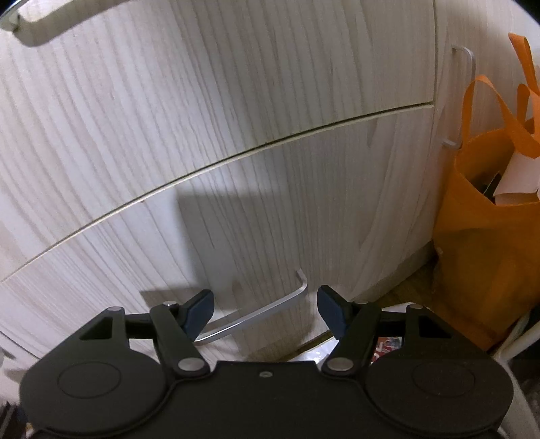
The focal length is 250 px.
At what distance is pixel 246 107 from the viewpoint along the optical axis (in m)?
0.119

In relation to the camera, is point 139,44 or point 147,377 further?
point 139,44

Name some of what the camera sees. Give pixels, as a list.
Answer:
- orange bag (486, 243)

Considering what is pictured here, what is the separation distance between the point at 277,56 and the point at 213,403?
146 millimetres

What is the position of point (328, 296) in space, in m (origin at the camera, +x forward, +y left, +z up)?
(0.107, -0.027, -0.028)

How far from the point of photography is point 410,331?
6.6 cm

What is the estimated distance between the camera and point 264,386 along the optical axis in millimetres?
49

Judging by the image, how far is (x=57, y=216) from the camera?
105 millimetres

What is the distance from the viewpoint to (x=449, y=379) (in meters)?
0.042

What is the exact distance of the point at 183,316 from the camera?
0.296ft

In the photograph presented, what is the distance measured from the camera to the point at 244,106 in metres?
0.118

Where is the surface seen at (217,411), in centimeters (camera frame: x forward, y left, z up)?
(4.1, 1.1, -3.7)

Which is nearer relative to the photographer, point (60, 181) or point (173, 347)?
point (173, 347)

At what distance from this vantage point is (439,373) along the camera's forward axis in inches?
1.76

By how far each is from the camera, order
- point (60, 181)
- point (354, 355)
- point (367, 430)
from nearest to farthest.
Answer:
point (367, 430)
point (354, 355)
point (60, 181)

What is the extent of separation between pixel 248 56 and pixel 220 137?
0.047 m

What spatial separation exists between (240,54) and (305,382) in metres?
0.137
